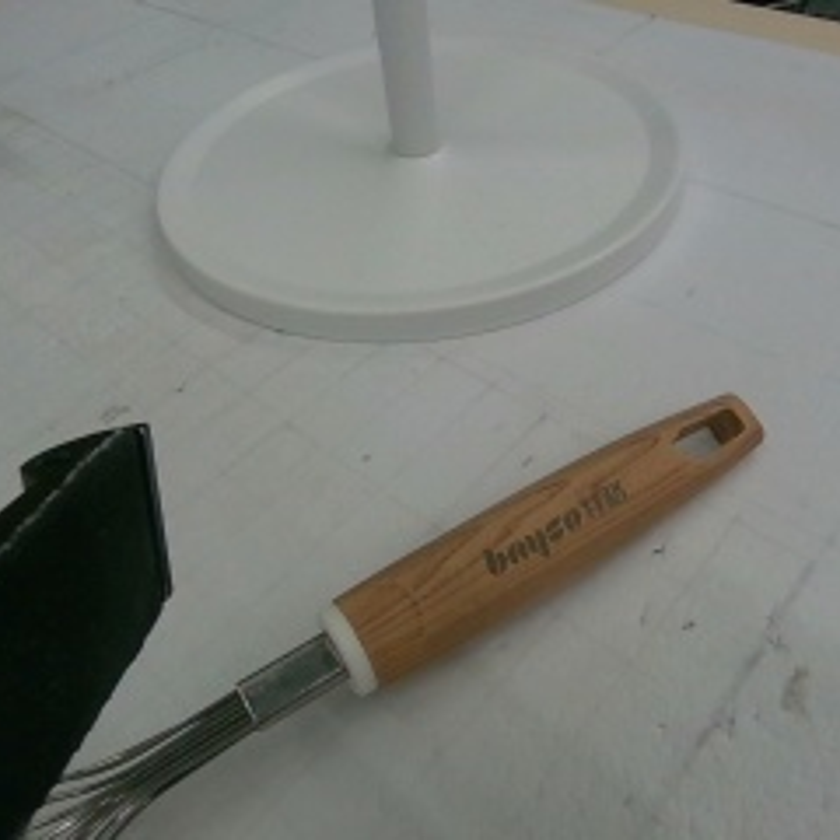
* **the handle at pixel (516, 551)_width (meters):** 0.021
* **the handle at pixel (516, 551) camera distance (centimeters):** 16.5
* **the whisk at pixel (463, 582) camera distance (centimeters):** 16.0
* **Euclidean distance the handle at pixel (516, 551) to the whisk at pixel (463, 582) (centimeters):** 1.4
